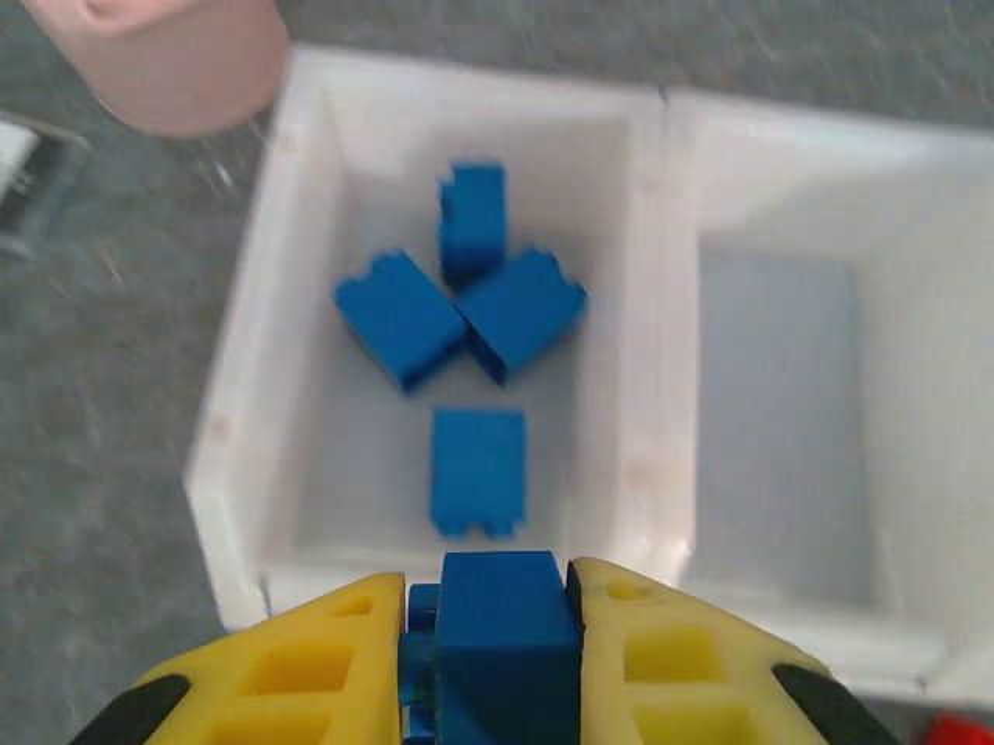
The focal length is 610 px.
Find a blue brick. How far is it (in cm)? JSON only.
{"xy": [477, 446], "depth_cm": 20.7}
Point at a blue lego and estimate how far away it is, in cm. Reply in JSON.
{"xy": [519, 309], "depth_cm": 22.1}
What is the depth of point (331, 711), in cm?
5.7
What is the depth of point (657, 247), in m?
0.18
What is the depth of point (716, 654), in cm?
6.6
